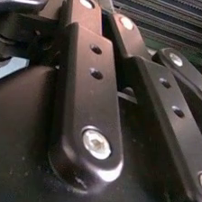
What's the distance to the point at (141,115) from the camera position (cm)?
8.4
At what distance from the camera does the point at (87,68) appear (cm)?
7.9
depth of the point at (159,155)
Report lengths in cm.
7.5
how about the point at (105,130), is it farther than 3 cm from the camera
Yes
